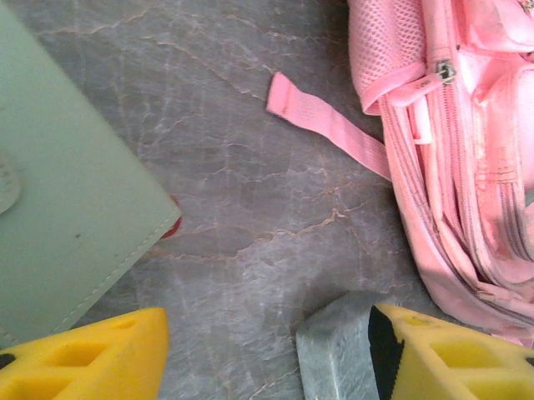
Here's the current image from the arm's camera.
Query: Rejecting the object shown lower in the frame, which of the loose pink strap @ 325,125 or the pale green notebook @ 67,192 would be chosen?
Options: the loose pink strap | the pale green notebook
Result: the loose pink strap
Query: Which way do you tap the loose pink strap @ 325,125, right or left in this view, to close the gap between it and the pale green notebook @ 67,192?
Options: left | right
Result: left
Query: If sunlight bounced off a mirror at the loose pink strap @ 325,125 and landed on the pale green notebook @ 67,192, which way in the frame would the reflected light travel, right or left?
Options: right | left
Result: left
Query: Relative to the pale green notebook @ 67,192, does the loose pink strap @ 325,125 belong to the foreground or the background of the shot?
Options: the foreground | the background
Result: the background
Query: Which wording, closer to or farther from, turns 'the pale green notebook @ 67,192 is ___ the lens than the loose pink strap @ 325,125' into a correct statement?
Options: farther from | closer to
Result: closer to
